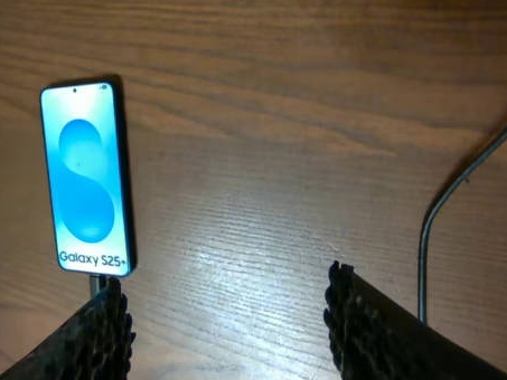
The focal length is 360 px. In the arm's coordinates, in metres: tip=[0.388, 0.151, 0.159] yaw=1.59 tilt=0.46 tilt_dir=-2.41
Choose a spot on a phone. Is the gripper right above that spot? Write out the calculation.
Phone: at (81, 104)
Spot straight below the gripper: (291, 207)
Offset right in the picture ≈ -0.163 m
Offset up in the picture ≈ 0.075 m
Picture right, in the arm's axes = (cos(yaw), sin(yaw)) = (cos(1.59), sin(1.59)) = (-0.019, 1.000)
Picture up, in the arm's axes = (-sin(yaw), cos(yaw)) = (-1.000, -0.019)
Move = offset right × picture right + offset up × picture up = -0.163 × (-0.019, 1.000) + 0.075 × (-1.000, -0.019) = (-0.072, -0.164) m
Goal = tip + move = (0.388, 0.151) + (-0.072, -0.164) = (0.316, -0.013) m
Distance to move = √((-0.072)² + (-0.164)²) = 0.179 m
Lined up (within 0.02 m)? 0.179 ≥ 0.02, so no
